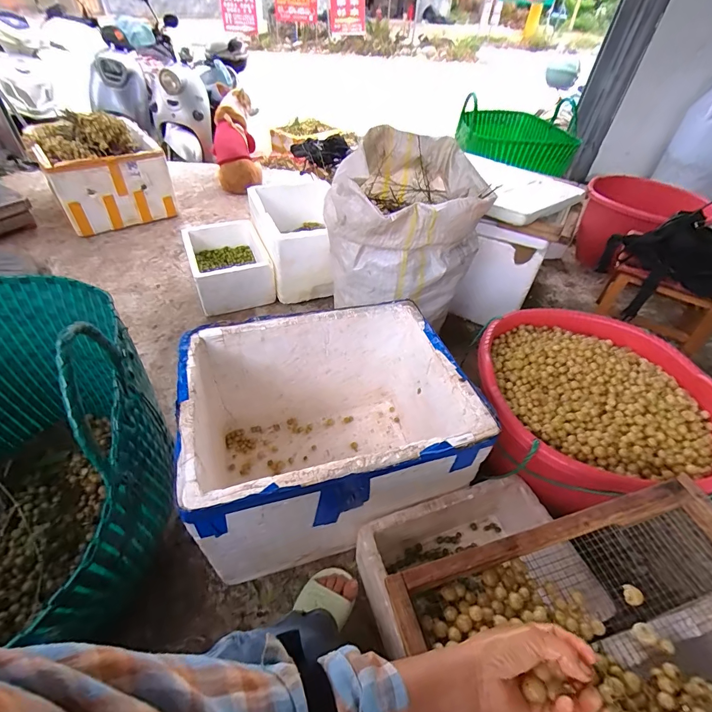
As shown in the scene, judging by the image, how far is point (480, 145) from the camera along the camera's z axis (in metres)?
1.614

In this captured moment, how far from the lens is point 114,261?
1.462 meters

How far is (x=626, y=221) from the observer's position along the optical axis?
154.4cm

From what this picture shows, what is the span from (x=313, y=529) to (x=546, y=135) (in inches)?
82.71

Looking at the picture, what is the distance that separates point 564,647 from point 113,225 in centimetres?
198.0

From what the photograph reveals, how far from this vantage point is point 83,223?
1587 millimetres

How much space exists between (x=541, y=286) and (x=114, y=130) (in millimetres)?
1869

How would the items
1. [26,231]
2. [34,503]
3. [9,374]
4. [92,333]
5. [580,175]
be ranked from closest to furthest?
[92,333] → [34,503] → [9,374] → [26,231] → [580,175]

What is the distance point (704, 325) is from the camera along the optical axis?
109.3 cm

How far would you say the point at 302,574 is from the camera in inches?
29.16

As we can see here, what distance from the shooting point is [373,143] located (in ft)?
3.139

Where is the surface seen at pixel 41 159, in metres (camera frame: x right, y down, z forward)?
(-1.288, -0.804, 1.509)

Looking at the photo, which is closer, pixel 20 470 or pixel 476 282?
pixel 20 470

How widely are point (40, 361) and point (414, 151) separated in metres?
1.011

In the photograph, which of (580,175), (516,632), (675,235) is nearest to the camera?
(516,632)

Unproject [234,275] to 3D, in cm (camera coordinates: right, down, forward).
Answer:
(-38.8, -26.0, 119.5)

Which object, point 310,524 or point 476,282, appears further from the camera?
point 476,282

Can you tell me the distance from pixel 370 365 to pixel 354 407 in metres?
0.152

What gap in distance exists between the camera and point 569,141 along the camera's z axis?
153.1cm

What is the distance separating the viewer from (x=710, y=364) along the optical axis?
1303 millimetres

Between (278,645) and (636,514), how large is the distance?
0.508m

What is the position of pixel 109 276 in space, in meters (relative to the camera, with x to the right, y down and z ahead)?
(-0.925, -0.299, 1.393)
